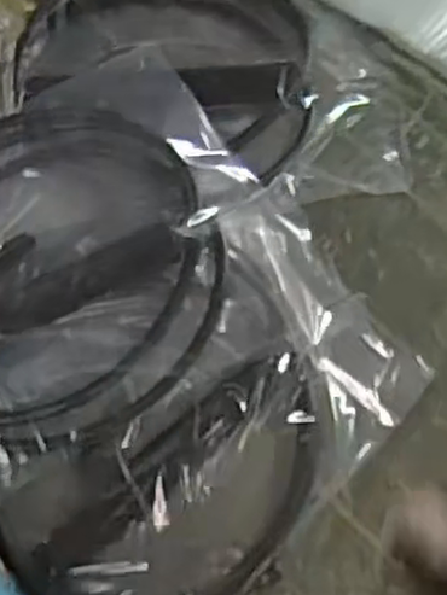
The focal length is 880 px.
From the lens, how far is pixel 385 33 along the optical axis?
71.1 cm

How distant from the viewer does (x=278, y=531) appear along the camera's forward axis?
1.809ft

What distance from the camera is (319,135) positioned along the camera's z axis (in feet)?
2.131

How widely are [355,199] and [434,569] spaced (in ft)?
1.022

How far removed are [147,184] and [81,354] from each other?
0.426 ft

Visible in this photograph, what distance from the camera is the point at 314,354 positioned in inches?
22.42

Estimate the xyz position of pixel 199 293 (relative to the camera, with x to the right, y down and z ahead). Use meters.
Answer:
(-0.016, -0.003, 0.579)

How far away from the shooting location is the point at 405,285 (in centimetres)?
62.7

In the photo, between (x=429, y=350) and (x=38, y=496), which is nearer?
(x=38, y=496)

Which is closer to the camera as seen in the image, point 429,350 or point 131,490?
point 131,490

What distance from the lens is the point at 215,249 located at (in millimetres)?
583

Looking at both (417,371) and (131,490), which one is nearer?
(131,490)

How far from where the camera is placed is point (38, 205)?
1.979 ft

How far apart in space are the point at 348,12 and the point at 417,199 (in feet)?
0.571

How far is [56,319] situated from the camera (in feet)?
1.808

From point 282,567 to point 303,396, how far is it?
10.4 cm

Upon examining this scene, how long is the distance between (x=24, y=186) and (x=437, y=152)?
30.8 centimetres

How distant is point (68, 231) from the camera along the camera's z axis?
59.9cm

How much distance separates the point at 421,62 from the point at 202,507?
0.390 metres

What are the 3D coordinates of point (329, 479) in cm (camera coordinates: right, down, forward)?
(6.5, 11.4, 56.8)

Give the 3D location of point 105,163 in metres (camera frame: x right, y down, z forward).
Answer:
(-0.083, -0.095, 0.611)
